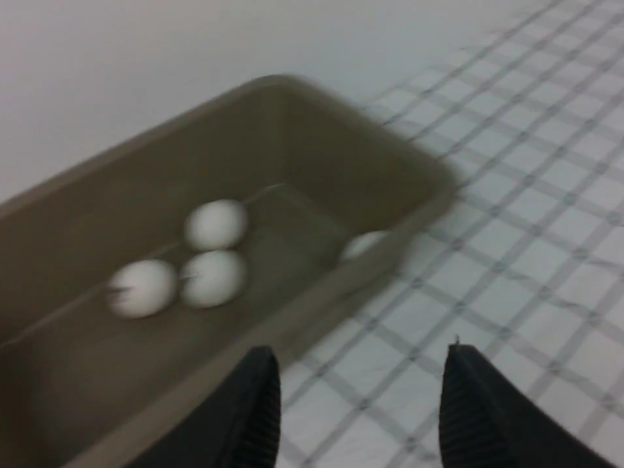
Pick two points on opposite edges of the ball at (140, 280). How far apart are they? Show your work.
Physical span ≈ 4.1 cm
Edges: (138, 261), (145, 316)
Span in the image = √((145 - 138)² + (316 - 261)²) = 55 px
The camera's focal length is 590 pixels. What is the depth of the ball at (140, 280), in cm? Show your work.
Depth = focal length · physical span / span in the image = 590 · 4.1 / 55 = 44.0 cm
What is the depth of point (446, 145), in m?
0.558
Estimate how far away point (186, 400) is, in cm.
29.9
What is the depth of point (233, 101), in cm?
41.7
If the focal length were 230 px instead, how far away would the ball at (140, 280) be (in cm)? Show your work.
Depth = focal length · physical span / span in the image = 230 · 4.1 / 55 = 17.1 cm
